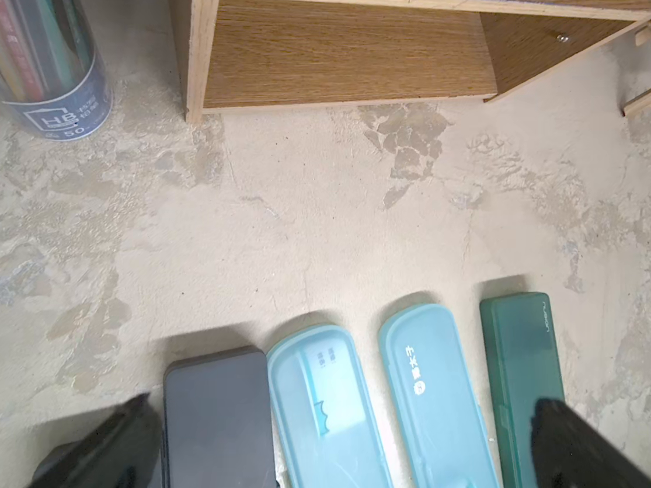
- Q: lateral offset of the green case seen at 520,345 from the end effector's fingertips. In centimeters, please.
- Something like 16.2 centimeters right.
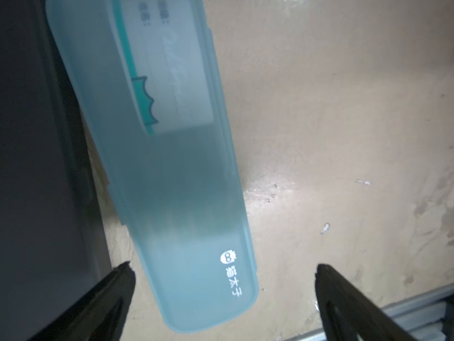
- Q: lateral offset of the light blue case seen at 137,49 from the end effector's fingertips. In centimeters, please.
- Something like 4.5 centimeters left.
